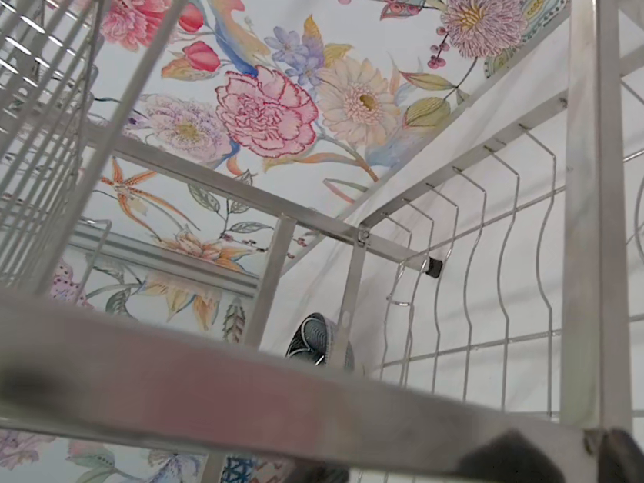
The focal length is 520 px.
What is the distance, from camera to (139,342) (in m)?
0.084

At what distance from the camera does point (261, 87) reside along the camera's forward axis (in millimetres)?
650

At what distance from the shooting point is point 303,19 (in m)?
0.552

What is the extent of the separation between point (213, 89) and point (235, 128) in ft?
0.211

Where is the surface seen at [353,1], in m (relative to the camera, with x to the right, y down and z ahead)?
(0.031, -0.231, 0.515)

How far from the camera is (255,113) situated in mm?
696

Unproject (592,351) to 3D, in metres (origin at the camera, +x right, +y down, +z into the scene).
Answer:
(0.068, 0.027, 0.122)

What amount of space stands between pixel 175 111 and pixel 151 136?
0.241 ft

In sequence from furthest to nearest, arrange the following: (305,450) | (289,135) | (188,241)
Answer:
1. (188,241)
2. (289,135)
3. (305,450)

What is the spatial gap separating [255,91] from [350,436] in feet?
2.001

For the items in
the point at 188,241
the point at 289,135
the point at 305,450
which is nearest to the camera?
the point at 305,450

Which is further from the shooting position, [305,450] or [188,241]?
[188,241]

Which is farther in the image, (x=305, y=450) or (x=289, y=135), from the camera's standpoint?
(x=289, y=135)

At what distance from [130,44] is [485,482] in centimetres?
64.5

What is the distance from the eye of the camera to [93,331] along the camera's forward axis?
8.3cm

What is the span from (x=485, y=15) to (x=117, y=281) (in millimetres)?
784

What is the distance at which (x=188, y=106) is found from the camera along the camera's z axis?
28.06 inches

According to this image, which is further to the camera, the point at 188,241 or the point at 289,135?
the point at 188,241

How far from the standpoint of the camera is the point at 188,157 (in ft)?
2.636

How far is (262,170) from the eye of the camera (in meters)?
0.794

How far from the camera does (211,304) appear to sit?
1081 mm

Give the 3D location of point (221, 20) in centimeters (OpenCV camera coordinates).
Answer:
(-10.4, -22.4, 58.0)
